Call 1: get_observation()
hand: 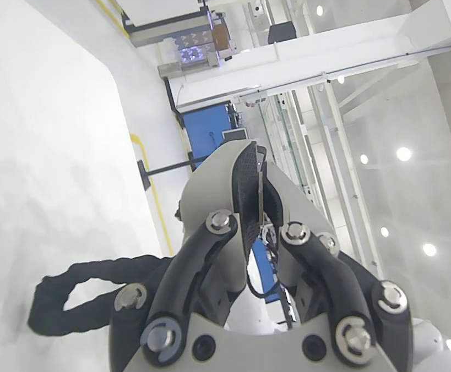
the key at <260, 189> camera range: 0.12 meters
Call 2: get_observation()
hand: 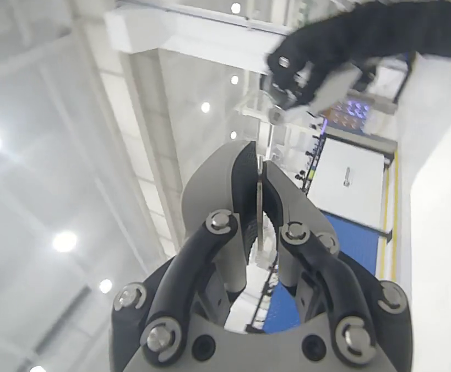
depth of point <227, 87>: 5.85 meters
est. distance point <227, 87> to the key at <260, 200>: 6.16 meters
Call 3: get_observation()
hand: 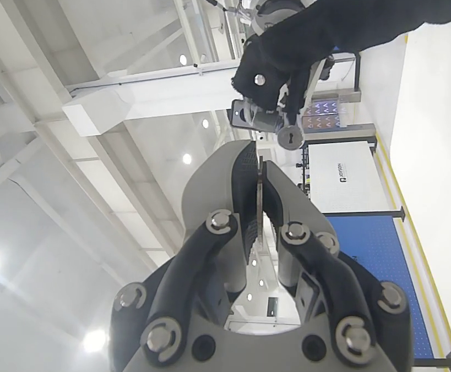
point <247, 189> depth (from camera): 0.12 meters
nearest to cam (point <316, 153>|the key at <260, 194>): the key at <260, 194>
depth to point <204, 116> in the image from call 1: 4.54 meters
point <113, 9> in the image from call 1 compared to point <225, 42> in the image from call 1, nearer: point <113, 9> in the image from call 1
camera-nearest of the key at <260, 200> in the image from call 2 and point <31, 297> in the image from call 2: the key at <260, 200> in the image from call 2
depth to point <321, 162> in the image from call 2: 3.36 meters
